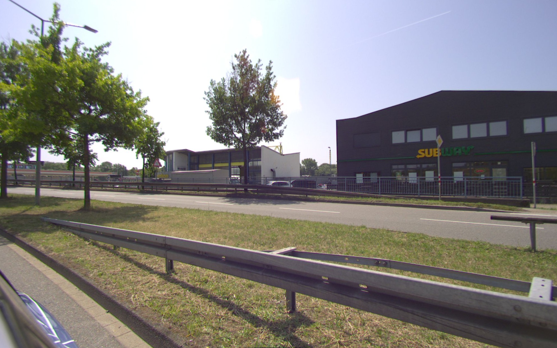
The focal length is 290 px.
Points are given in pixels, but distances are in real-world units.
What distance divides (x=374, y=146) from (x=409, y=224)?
61.1ft

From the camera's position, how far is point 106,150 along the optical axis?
1356 cm

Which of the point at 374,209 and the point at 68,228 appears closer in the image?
the point at 68,228

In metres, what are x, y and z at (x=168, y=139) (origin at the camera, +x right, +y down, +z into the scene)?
(-10.59, -3.29, 28.93)

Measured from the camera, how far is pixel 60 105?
12.2 m

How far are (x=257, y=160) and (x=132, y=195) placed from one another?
17891mm

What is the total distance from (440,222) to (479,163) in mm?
20653

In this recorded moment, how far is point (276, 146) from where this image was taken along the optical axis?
4206cm

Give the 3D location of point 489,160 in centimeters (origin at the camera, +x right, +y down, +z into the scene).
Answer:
(1607, -89, 2156)

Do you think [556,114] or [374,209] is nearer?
[374,209]

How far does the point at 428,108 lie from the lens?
935 inches

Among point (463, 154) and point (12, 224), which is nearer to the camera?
point (12, 224)

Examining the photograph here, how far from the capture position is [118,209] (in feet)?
40.4

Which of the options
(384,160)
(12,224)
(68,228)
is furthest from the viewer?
(384,160)

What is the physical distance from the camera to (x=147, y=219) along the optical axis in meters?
9.66

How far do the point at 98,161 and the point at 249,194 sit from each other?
24.2 metres

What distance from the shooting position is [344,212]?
37.4 ft

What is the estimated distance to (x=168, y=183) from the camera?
2946cm

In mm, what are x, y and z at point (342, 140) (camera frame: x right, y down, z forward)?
(6515, -3002, 27510)

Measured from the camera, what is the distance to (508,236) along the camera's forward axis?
6728 mm

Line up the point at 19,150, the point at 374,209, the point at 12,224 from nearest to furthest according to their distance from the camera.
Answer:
1. the point at 12,224
2. the point at 374,209
3. the point at 19,150

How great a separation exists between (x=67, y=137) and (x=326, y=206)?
1172cm

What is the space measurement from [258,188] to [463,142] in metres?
16.3
